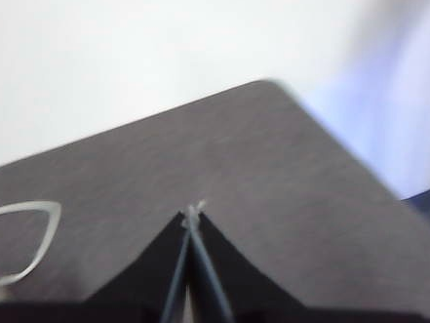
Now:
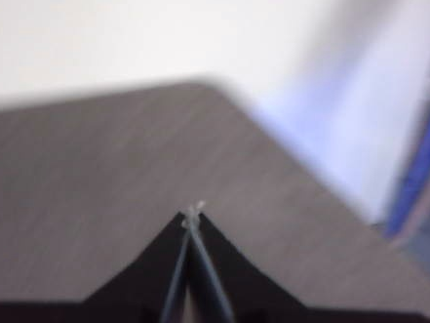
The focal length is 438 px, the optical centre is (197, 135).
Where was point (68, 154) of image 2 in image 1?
[162, 157]
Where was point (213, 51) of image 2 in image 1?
[261, 57]
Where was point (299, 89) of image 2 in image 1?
[346, 70]
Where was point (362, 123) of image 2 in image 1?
[415, 88]
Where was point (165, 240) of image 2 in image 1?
on the gripper
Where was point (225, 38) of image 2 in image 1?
[270, 45]
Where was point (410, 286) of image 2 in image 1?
[413, 227]
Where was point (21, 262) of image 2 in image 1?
[143, 232]
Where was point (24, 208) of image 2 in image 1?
[140, 198]
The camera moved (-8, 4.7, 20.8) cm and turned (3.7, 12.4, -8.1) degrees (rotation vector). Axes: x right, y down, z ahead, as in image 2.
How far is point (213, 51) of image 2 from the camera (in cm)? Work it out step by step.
Same point in image 1: (261, 57)
Lens distortion: small
Corrected for the turn = (261, 57) rotated by (-3.7, -12.4, 8.1) degrees = (174, 89)
Parallax in x = 174 − 213 = -39 px
Pixels from centre = 174 − 197 = -23 px
Depth = (focal length × move right − pixels from centre × move ahead) ÷ parallax = (438 × (-8) − (-23) × 20.8) ÷ (-39) = (-3504 − (-478.4)) ÷ (-39) = -3025.6 ÷ (-39) = 77.6 cm
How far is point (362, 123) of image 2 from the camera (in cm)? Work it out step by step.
Same point in image 1: (415, 88)
Lens distortion: small
Corrected for the turn = (415, 88) rotated by (-3.7, -12.4, 8.1) degrees = (309, 141)
Parallax in x = 309 − 362 = -53 px
Pixels from centre = 309 − 197 = 112 px
Depth = (focal length × move right − pixels from centre × move ahead) ÷ parallax = (438 × (-8) − 112 × 20.8) ÷ (-53) = (-3504 − 2329.6) ÷ (-53) = -5833.6 ÷ (-53) = 110.1 cm
